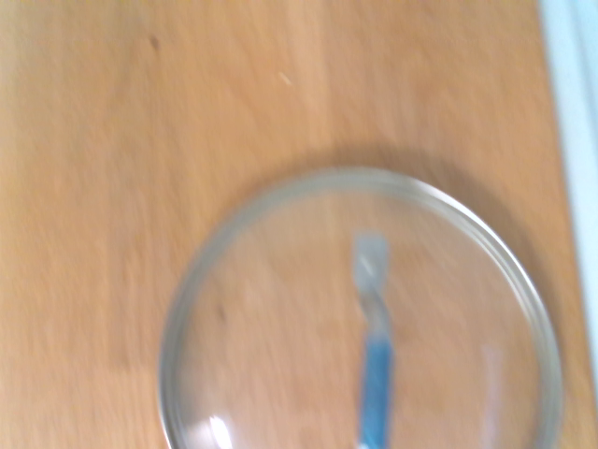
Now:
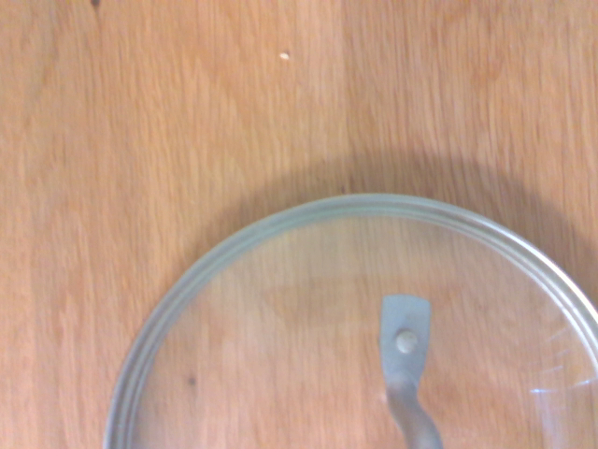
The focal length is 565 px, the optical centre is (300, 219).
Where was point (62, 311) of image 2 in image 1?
[128, 262]
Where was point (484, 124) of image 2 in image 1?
[429, 126]
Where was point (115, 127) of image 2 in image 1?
[168, 131]
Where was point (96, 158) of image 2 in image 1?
[154, 153]
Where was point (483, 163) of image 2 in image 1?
[429, 153]
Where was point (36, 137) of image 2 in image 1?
[112, 138]
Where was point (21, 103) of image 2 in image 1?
[101, 115]
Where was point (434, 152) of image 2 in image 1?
[394, 146]
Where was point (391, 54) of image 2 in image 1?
[362, 79]
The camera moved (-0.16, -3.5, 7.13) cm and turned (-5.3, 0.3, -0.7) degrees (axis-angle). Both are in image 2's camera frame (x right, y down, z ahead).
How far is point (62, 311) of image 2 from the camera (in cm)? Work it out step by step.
Match in image 1: (128, 262)
Lens distortion: small
Without the rotation = (128, 262) rotated by (5.3, -0.3, 0.7) degrees = (125, 208)
Shift in y = 208 - 311 = -103 px
Pixels from centre = 208 - 219 = -11 px
Depth = (focal length × move down - pixels from centre × move ahead) / shift = (565 × (-3.5) - (-11) × 7.13) / (-103) = (-1977.5 - (-78.43)) / (-103) = -1899.07 / (-103) = 18.4 cm
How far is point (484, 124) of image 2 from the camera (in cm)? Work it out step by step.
Match in image 1: (429, 126)
Lens distortion: small
Without the rotation = (429, 126) rotated by (5.3, -0.3, 0.7) degrees = (430, 73)
Shift in x = 430 - 484 = -54 px
Pixels from centre = 430 - 300 = 130 px
Depth = (focal length × move right - pixels from centre × move ahead) / shift = (565 × (-0.16) - 130 × 7.13) / (-54) = (-90.4 - 926.9) / (-54) = -1017.3 / (-54) = 18.8 cm
